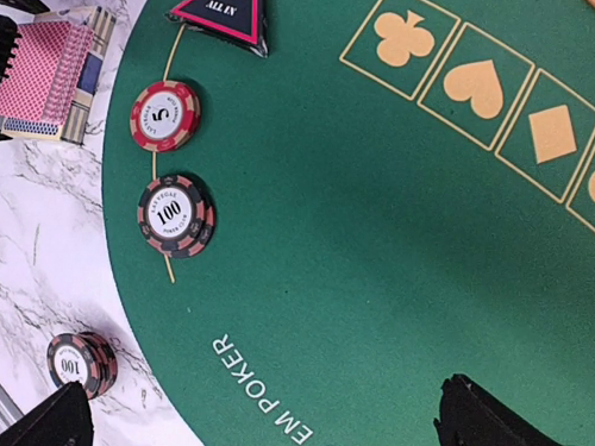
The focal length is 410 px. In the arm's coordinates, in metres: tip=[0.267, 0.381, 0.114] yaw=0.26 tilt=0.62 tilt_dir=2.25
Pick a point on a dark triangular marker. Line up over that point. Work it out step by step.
Dark triangular marker: at (226, 10)
Where the gripper would land: (324, 331)
Offset right in the picture ≈ -0.046 m
Offset up in the picture ≈ 0.169 m
Picture right, in the arm's axes = (cos(yaw), sin(yaw)) = (cos(0.26), sin(0.26)) = (0.966, 0.257)
Picture up, in the arm's axes = (-sin(yaw), cos(yaw)) = (-0.257, 0.966)
Move = offset right · picture right + offset up · picture up = -0.046 · (0.966, 0.257) + 0.169 · (-0.257, 0.966) = (-0.088, 0.151) m
Goal = tip + move = (0.267, 0.381) + (-0.088, 0.151) = (0.179, 0.532) m
Distance to move = √((-0.088)² + 0.151²) = 0.175 m
Lined up to begin with (within 0.02 m)? 0.175 ≥ 0.02, so no
